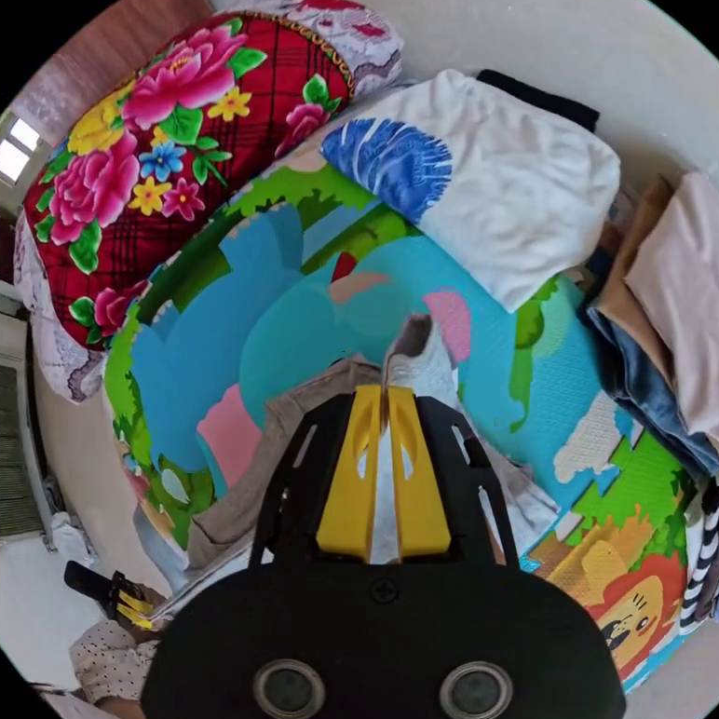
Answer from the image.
In terms of distance from the camera, does pixel (574, 321) exceed pixel (165, 308)? no
Which is farther out, pixel (535, 506) or pixel (496, 316)? pixel (496, 316)
What's farther from the viewpoint: pixel (214, 210) or pixel (248, 450)? pixel (214, 210)
Calculate the distance from pixel (165, 308) to pixel (574, 321). Round it. 0.61m
Estimate depth: pixel (505, 248). Round it. 0.24m
How far apart are pixel (535, 506) and pixel (214, 210) in real space, point to point? Round it. 0.64m
